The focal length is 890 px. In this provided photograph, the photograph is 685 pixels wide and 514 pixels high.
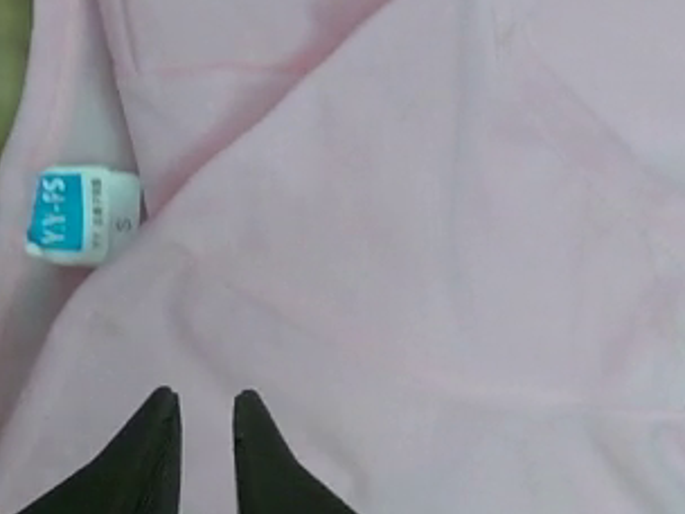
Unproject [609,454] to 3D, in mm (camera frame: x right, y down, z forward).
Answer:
(88, 66, 303)

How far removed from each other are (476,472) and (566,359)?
47 millimetres

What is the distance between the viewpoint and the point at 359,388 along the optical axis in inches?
10.46

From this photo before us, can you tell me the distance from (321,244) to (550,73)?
0.303 ft

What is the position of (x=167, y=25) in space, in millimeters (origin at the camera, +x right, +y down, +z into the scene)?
(-47, -61, 233)

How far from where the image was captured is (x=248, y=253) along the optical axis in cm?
24.8

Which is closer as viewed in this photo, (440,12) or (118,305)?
(118,305)

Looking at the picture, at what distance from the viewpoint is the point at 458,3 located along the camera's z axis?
0.268 meters

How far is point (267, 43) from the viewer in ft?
0.805

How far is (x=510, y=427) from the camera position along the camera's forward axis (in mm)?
288

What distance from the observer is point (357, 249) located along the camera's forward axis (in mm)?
262

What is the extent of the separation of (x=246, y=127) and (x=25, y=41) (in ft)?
0.205

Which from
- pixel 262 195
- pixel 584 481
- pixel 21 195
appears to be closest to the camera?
pixel 21 195

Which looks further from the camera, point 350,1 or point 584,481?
point 584,481

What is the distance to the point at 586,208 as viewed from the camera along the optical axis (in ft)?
0.968

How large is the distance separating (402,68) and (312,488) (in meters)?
0.184

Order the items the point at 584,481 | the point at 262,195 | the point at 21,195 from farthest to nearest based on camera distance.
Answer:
the point at 584,481 → the point at 262,195 → the point at 21,195

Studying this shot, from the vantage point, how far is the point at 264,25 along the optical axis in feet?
0.803

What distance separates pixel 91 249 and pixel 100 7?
6.3 cm

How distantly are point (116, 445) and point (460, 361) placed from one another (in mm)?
180

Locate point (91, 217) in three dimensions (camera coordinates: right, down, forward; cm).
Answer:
(-6.6, -1.0, 22.8)

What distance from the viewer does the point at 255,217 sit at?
0.248 meters

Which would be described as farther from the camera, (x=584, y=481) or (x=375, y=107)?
(x=584, y=481)
